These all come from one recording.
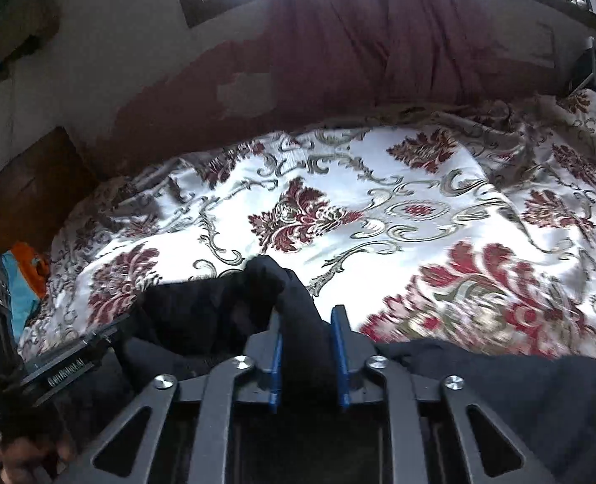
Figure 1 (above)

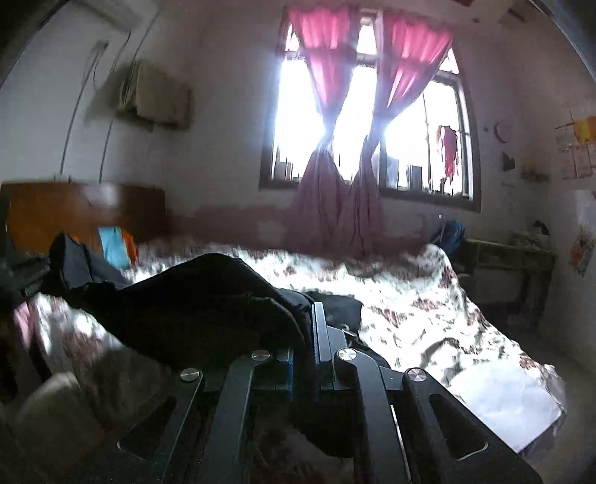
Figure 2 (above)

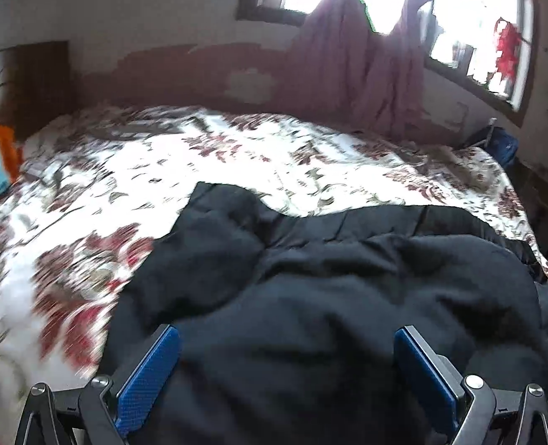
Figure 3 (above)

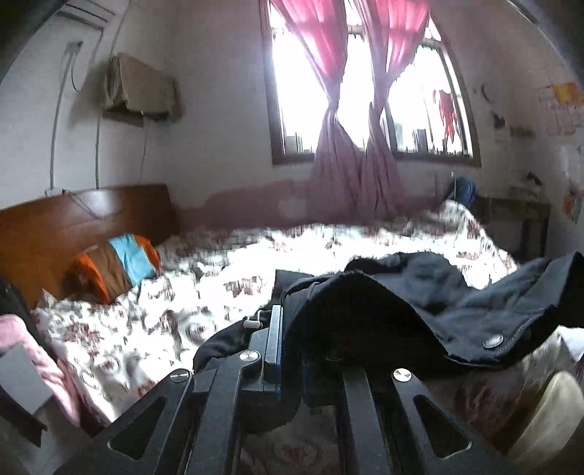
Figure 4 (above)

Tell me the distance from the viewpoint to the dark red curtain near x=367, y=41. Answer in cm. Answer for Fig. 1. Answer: The camera is 52.0 centimeters from the dark red curtain near x=367, y=41.
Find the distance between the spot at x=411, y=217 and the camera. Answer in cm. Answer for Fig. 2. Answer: 156.3 centimeters.
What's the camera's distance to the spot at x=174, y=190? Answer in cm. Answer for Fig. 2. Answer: Roughly 172.5 centimeters from the viewpoint.
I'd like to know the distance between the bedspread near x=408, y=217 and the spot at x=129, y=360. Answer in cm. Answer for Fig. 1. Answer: 30.8 centimeters
